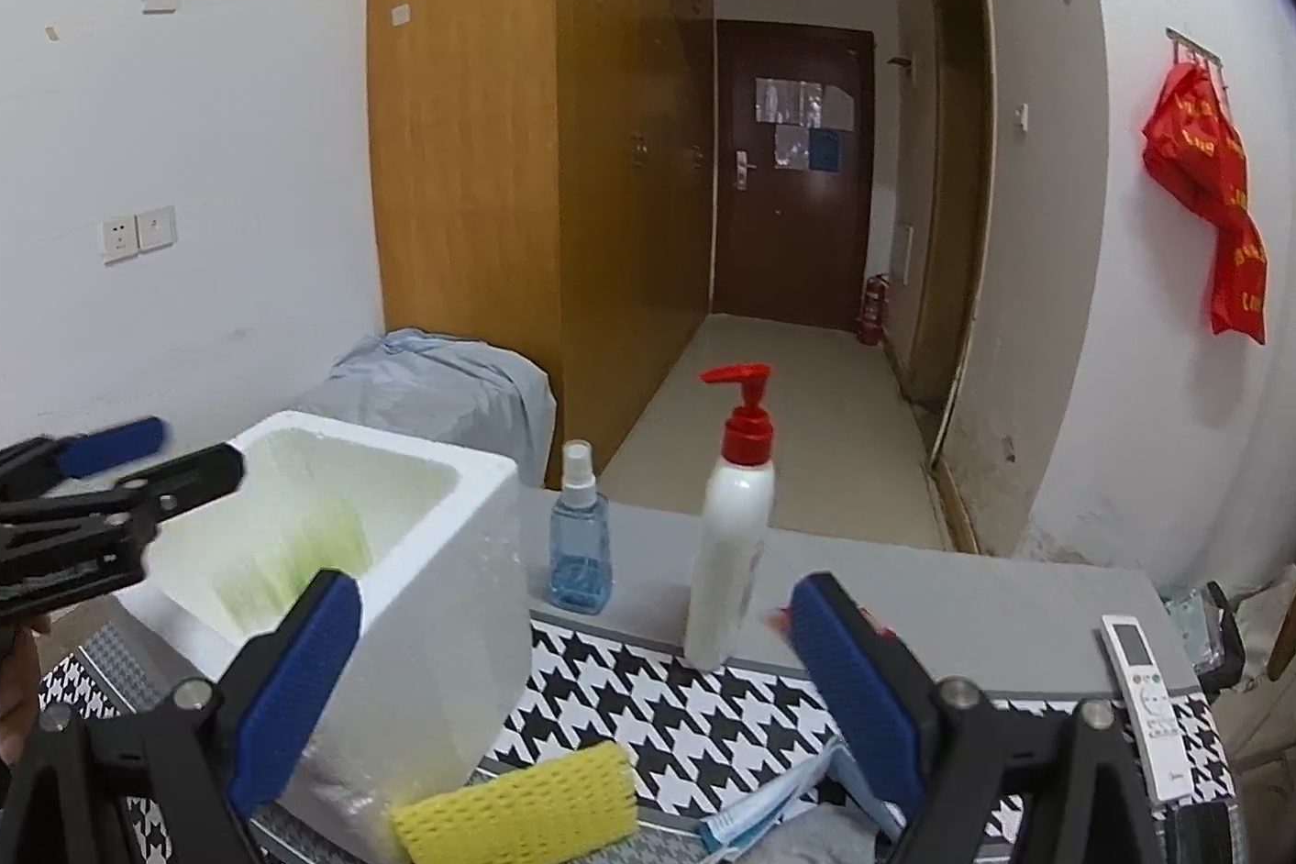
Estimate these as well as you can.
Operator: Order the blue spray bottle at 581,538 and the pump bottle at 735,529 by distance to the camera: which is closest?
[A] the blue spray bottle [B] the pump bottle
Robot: [B] the pump bottle
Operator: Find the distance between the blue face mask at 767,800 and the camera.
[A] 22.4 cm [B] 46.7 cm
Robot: [A] 22.4 cm
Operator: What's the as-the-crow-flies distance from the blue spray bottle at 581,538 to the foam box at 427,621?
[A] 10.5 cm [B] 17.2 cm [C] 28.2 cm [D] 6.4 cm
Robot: [B] 17.2 cm
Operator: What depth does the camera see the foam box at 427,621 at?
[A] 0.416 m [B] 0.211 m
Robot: [B] 0.211 m
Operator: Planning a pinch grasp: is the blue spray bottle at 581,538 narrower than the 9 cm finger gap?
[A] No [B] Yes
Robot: [B] Yes
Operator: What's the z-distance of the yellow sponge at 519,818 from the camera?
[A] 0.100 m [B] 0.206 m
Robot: [B] 0.206 m
